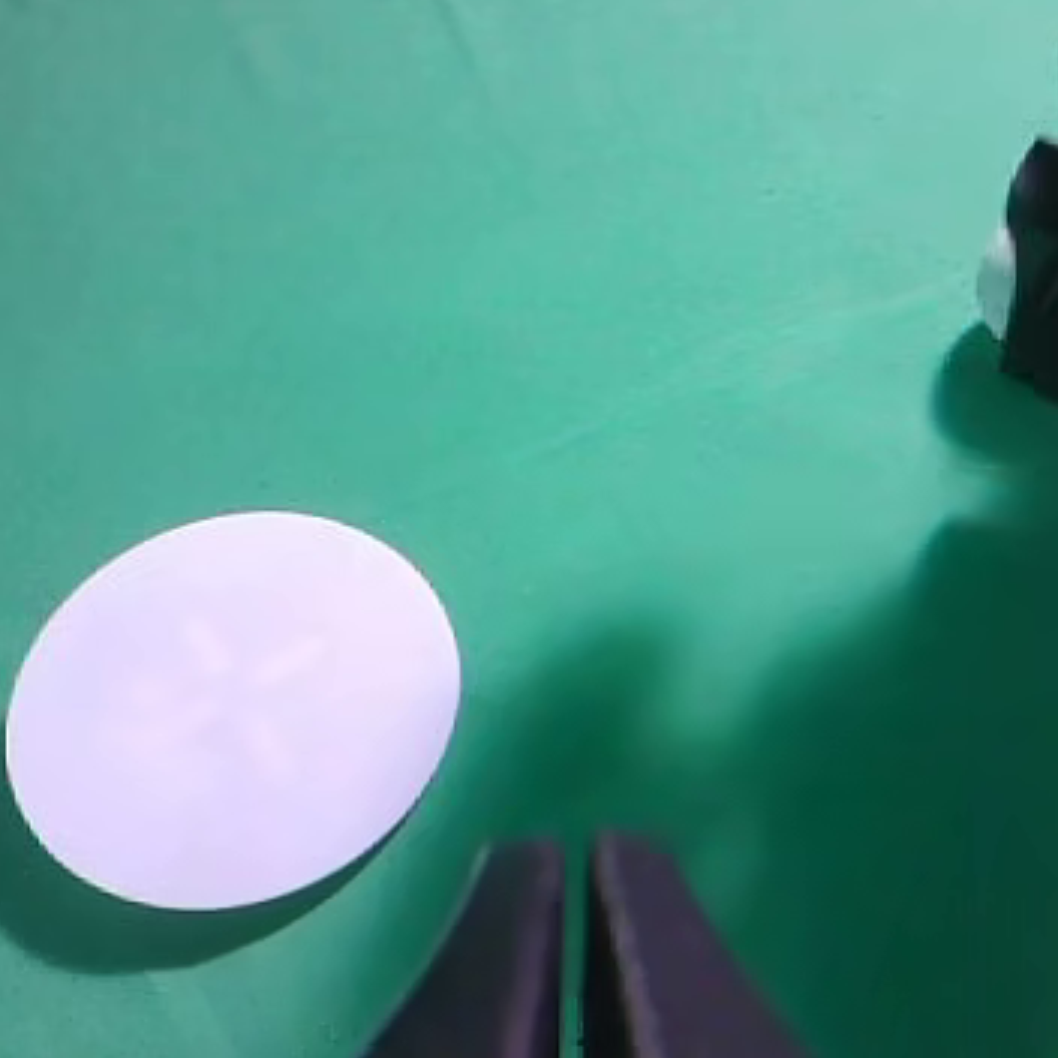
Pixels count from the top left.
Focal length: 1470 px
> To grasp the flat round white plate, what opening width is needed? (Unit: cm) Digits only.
11.8
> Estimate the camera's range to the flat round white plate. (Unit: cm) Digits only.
38.5
